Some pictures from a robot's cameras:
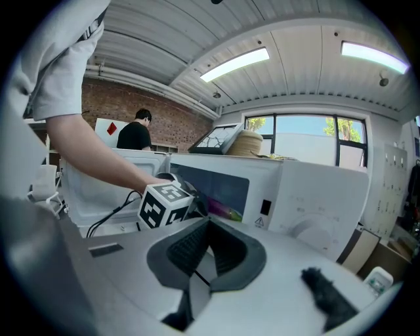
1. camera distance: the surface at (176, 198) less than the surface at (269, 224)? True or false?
False.
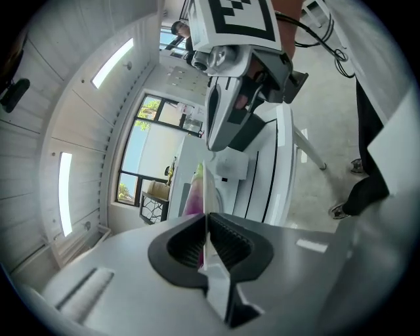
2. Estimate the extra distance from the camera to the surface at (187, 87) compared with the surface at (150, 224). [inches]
78.4 inches.
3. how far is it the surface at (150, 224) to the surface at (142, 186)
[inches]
106.5 inches.
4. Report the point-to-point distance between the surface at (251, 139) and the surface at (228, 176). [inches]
7.0 inches.
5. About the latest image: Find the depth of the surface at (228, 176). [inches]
12.8 inches.
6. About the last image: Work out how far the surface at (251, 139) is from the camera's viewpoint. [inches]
14.1 inches.
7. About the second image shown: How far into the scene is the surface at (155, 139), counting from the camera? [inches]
102.2 inches.
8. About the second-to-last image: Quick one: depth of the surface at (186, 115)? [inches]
98.6 inches.
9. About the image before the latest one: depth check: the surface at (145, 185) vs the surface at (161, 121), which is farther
The surface at (161, 121).
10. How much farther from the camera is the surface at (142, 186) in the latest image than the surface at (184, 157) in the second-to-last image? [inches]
85.4 inches.
